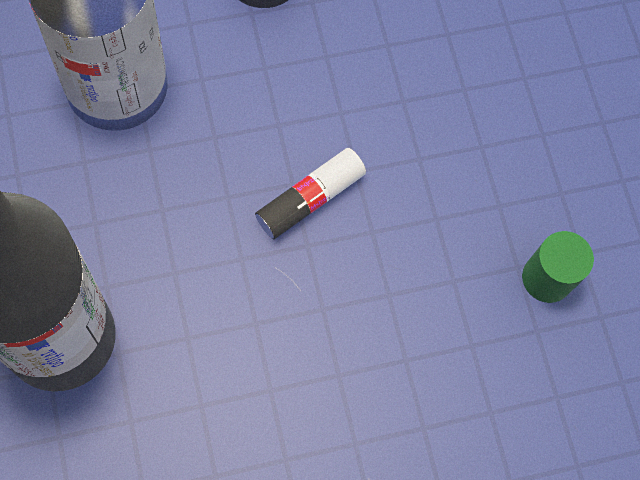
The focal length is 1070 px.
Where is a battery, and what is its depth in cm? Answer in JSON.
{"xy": [310, 193], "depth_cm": 59.1}
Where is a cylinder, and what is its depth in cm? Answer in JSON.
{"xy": [557, 266], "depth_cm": 56.2}
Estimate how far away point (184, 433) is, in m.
0.564
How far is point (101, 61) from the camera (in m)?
0.536
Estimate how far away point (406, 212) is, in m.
0.609
